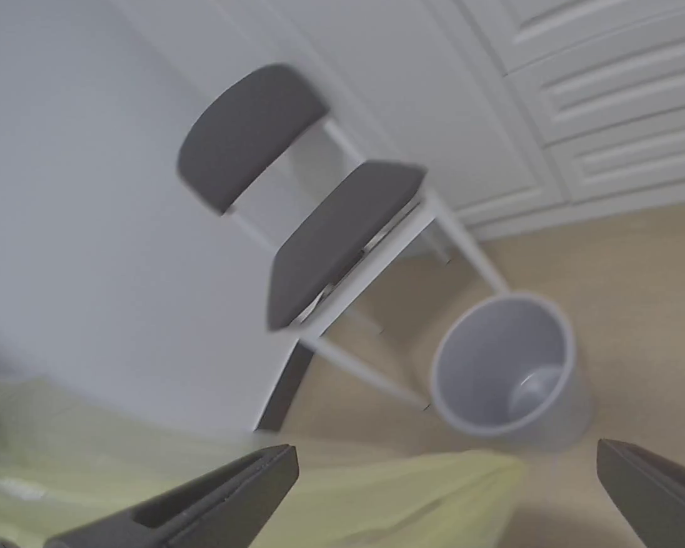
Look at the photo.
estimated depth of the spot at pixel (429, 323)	920 mm
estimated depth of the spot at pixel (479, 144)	684 mm
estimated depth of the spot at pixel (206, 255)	1169 mm
